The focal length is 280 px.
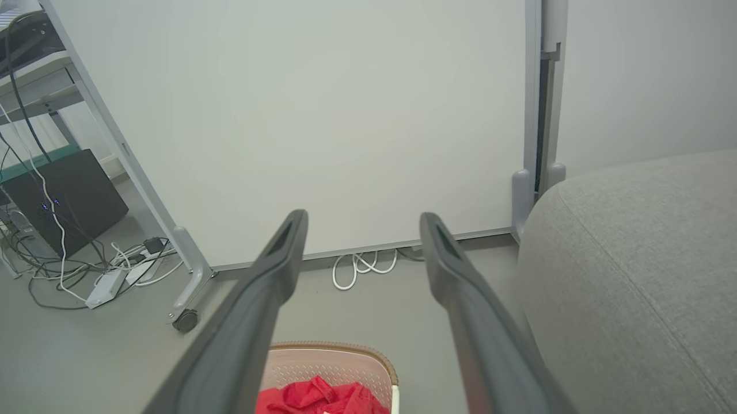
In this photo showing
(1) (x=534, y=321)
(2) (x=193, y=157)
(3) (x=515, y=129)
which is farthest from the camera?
(2) (x=193, y=157)

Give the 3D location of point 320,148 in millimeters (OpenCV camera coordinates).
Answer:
(-107, -133, 664)

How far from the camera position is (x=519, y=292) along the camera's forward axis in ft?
1.62

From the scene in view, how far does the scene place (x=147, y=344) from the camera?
769 millimetres

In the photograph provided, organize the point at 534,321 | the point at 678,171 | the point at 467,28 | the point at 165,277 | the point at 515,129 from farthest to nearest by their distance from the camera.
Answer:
the point at 165,277
the point at 515,129
the point at 467,28
the point at 534,321
the point at 678,171

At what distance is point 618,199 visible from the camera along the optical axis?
32.0cm

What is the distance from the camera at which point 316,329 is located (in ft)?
2.25

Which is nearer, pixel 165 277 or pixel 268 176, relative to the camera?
pixel 268 176

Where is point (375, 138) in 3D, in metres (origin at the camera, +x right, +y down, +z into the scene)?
(0.021, -0.152, 0.643)

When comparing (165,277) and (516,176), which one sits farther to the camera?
(165,277)

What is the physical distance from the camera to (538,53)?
0.54 meters

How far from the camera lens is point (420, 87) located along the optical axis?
0.58 meters

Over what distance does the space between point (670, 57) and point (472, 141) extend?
40.1cm

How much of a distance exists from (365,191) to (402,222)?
0.427ft

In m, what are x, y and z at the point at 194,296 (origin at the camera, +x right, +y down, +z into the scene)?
(-0.500, 0.267, 0.813)

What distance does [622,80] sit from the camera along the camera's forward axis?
54.1cm

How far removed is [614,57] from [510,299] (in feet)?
1.77

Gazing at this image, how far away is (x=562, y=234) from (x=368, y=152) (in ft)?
1.40

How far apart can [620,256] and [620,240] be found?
0.02m

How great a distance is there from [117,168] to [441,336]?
257.4cm

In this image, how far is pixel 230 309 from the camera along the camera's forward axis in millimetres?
68

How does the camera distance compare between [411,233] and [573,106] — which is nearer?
[573,106]

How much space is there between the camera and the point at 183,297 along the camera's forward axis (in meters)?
0.79
